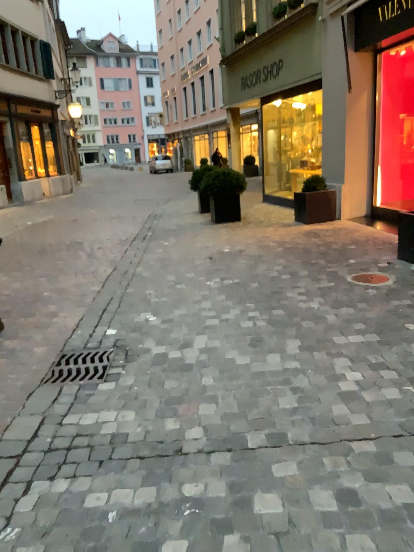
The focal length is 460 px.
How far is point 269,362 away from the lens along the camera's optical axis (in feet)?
9.23

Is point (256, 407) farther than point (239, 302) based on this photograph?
No

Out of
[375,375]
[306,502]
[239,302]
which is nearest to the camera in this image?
[306,502]

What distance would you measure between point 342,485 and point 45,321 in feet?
9.11

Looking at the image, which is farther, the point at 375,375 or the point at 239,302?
the point at 239,302

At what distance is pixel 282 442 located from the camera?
6.69ft

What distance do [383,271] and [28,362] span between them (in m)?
3.27

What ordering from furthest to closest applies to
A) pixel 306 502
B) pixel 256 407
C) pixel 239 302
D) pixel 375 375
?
pixel 239 302 > pixel 375 375 > pixel 256 407 > pixel 306 502

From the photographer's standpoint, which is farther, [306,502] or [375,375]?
[375,375]

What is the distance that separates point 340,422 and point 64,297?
9.82 ft

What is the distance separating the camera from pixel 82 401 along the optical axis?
2.54 meters

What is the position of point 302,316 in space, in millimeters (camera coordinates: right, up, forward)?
(735, -361, 3508)

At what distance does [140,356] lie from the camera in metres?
3.06

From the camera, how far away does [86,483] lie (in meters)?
1.89

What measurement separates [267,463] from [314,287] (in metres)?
2.51

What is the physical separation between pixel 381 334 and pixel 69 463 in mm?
2104

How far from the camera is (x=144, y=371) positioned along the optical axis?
2842 millimetres

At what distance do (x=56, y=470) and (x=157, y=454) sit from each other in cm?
44

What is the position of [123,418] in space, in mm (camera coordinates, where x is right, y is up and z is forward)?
(-425, -758, 2336)

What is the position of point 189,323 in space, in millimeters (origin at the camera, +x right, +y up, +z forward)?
(-127, -416, 3551)

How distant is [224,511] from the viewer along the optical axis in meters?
1.67

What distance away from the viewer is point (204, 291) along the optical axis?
4332 millimetres

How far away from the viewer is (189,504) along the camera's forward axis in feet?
5.63
